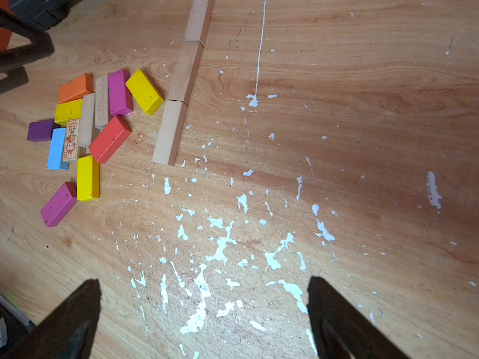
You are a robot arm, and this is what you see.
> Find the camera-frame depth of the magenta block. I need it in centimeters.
34.0 centimeters
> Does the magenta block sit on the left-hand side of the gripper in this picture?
Yes
